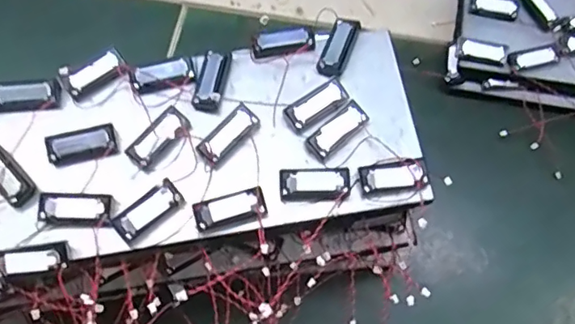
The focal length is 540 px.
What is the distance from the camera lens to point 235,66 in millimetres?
233

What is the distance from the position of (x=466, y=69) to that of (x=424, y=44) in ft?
0.117

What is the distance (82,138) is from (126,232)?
4.3 centimetres

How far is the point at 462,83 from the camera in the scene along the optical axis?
1.010ft

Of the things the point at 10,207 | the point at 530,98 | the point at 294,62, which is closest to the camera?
the point at 10,207

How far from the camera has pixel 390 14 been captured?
33.4cm

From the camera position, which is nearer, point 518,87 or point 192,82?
point 192,82

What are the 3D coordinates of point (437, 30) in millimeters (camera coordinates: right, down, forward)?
(91, -80, 327)

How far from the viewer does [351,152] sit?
8.64 inches

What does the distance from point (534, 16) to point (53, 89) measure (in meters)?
0.258

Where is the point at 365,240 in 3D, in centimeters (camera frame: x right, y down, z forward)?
(3.6, 3.5, 24.4)

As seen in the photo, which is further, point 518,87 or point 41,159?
point 518,87

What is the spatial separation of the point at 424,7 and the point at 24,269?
0.266m

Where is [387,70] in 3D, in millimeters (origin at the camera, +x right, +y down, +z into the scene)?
(44, -40, 236)

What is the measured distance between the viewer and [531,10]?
1.011 feet

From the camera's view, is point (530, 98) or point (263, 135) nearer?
point (263, 135)

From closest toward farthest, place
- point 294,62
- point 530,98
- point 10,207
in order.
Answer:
point 10,207, point 294,62, point 530,98

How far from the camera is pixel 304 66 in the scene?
0.766ft

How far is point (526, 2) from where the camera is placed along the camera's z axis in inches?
12.17

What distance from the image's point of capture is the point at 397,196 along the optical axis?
0.212 m

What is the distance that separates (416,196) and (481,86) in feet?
0.410

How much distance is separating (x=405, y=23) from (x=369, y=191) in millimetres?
161

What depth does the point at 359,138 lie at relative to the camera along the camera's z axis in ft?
0.726
